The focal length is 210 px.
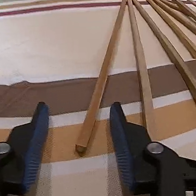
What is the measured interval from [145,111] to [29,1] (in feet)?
0.691

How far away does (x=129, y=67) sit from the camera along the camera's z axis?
16.9 cm

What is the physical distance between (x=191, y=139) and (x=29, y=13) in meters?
0.211

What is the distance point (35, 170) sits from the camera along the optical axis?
0.285 feet

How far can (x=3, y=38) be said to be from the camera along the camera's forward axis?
18.5cm

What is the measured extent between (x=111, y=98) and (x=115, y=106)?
0.025 meters

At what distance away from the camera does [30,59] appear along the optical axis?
0.166 meters

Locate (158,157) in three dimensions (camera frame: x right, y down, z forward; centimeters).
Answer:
(2.4, 2.5, 8.0)

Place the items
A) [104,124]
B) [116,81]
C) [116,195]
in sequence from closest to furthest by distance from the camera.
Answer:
[116,195]
[104,124]
[116,81]

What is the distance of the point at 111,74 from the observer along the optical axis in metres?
0.162

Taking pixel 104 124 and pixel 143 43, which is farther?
pixel 143 43

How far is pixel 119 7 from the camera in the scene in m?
0.248

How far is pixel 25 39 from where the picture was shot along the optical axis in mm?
186

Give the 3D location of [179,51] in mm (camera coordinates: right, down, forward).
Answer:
(80, -42, 190)

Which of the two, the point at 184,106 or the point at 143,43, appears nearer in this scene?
the point at 184,106

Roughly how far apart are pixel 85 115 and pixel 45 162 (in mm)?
40

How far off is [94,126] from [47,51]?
8.5cm

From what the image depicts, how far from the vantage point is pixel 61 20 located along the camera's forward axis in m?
0.215

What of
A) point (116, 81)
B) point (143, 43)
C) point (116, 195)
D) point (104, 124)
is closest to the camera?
point (116, 195)

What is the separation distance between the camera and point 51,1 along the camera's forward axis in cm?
24.8

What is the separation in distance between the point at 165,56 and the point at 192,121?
0.235 ft

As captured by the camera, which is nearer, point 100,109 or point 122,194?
point 122,194

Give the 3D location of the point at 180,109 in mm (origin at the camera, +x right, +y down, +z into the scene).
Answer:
(59, 10, 143)
